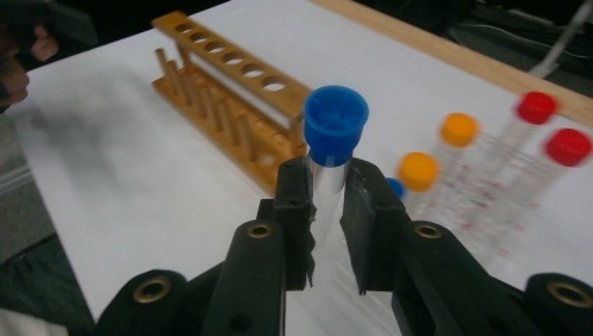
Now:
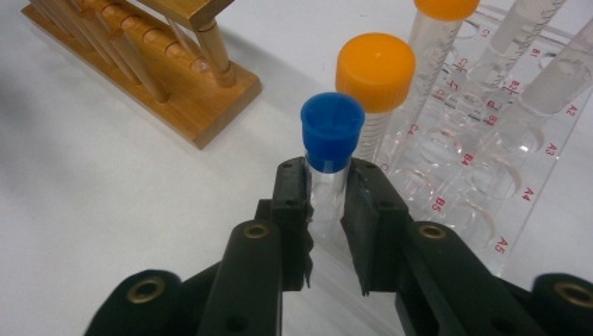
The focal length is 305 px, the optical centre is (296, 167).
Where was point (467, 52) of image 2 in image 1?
[470, 159]
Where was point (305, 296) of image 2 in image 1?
[345, 315]
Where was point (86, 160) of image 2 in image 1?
[188, 194]
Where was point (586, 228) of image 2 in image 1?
hidden
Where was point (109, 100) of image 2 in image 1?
[207, 153]
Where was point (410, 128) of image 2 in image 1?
[431, 203]
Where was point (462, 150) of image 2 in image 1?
[464, 221]
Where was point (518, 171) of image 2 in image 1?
[498, 239]
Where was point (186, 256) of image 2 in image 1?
hidden
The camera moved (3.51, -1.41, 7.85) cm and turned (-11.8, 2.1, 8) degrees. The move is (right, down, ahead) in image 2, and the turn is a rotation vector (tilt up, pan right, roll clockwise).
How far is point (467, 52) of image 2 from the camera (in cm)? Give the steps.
Match in image 1: (470, 159)
Lens distortion: small
Corrected for the turn = (470, 159) rotated by (11.8, -2.1, -8) degrees = (454, 72)
Disparity in y = 72 - 52 = 20 px
Pixels from centre = 72 - 167 = -95 px
Depth = (focal length * move down - pixels from centre * move ahead) / disparity = (305 * (-1.41) - (-95) * 7.85) / 20 = (-430.05 - (-745.75)) / 20 = 315.7 / 20 = 15.8 cm
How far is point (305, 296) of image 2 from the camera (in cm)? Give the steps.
Match in image 1: (345, 315)
Lens distortion: small
Corrected for the turn = (345, 315) rotated by (11.8, -2.1, -8) degrees = (345, 236)
Disparity in y = 236 - 296 = -60 px
Pixels from centre = 236 - 167 = 69 px
Depth = (focal length * move down - pixels from centre * move ahead) / disparity = (305 * (-1.41) - 69 * 7.85) / (-60) = (-430.05 - 541.65) / (-60) = -971.7 / (-60) = 16.2 cm
